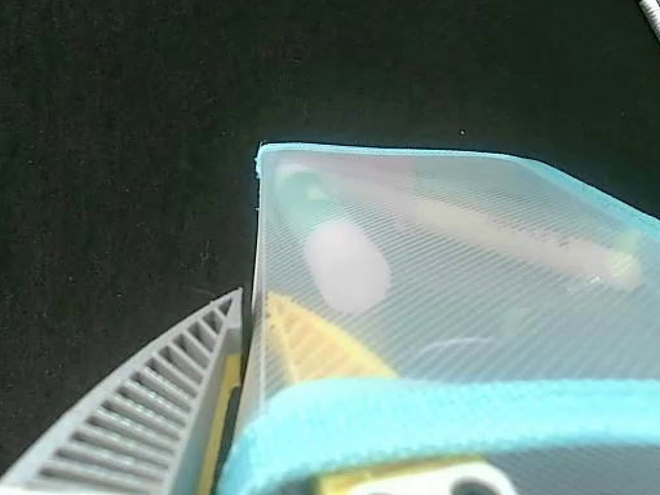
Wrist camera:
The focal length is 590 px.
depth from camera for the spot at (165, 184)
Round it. From the viewpoint of this photo, the spot at (165, 184) is 27 cm away.
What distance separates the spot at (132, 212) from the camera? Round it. From the viewpoint of this photo, the spot at (132, 212) is 27 cm away.
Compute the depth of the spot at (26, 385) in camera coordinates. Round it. The spot at (26, 385) has a depth from the camera of 26 cm.
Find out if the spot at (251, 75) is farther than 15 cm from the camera yes
